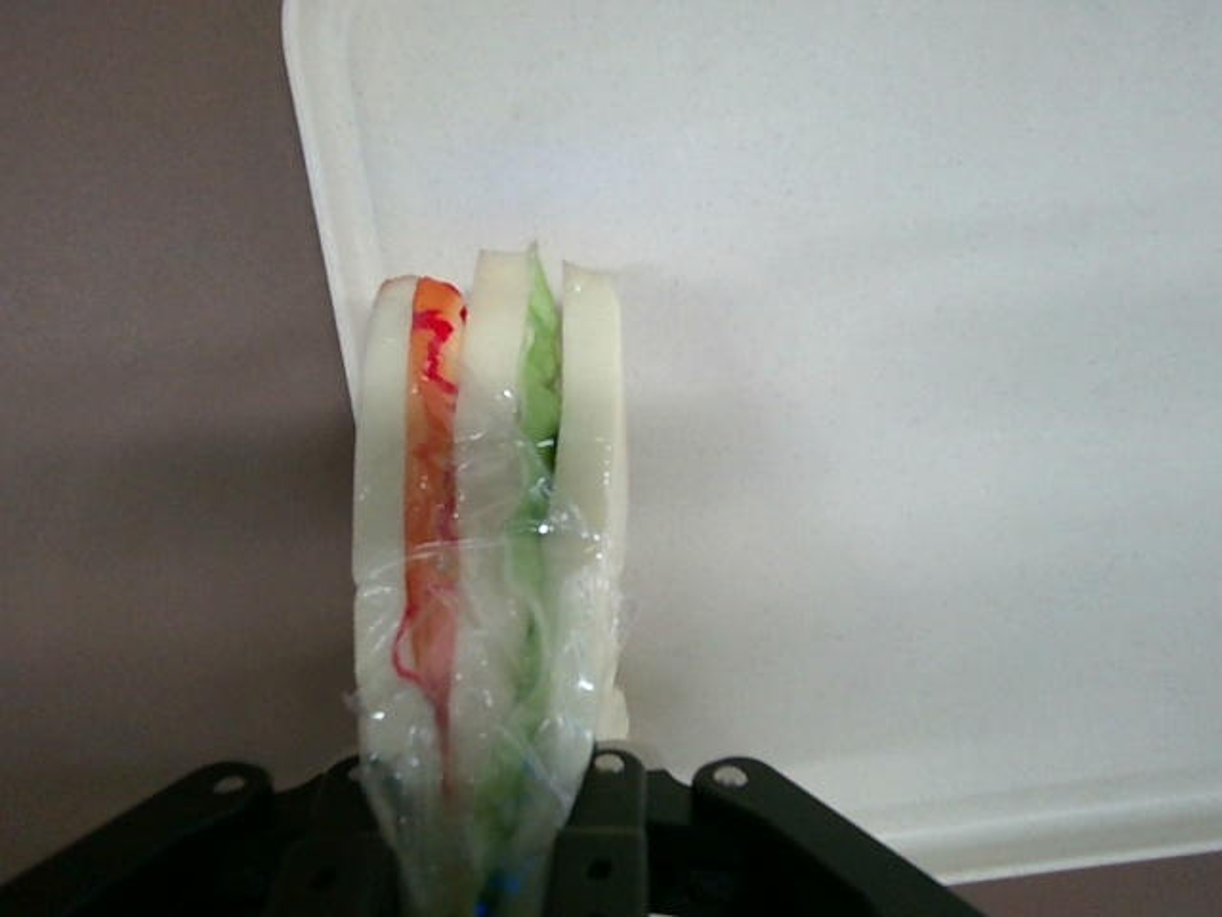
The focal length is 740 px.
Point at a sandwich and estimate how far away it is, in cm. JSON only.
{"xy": [489, 572], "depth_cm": 11.2}
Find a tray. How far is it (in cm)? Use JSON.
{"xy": [858, 383], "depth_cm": 19.3}
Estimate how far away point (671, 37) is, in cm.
17.7
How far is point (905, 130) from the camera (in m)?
0.183
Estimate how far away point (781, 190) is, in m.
0.184
